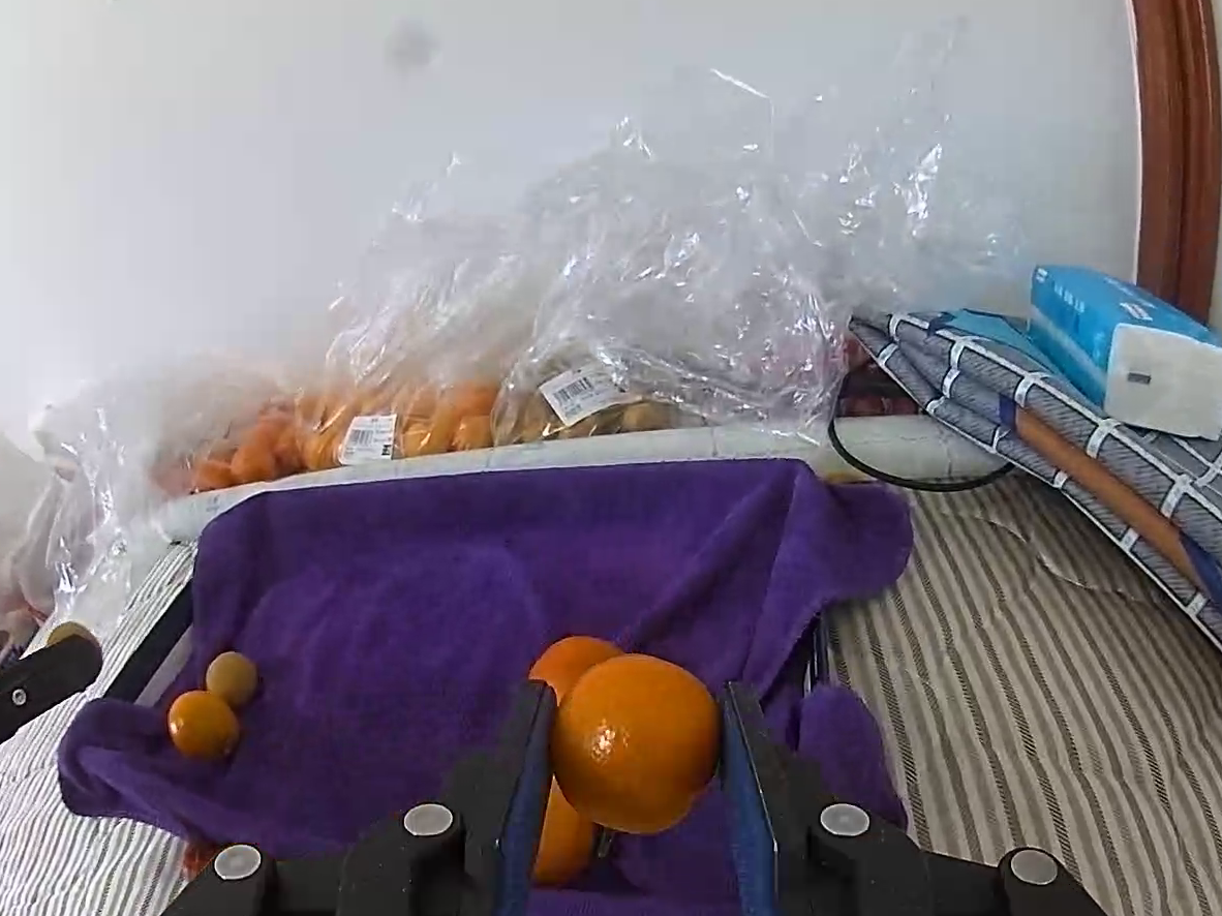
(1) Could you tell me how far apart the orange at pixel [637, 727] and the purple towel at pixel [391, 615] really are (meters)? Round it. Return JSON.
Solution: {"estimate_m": 0.22}
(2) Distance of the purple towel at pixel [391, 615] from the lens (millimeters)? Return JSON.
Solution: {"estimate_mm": 293}
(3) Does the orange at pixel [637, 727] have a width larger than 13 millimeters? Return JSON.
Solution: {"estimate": true}
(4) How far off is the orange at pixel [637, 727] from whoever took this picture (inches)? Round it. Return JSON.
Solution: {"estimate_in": 4}
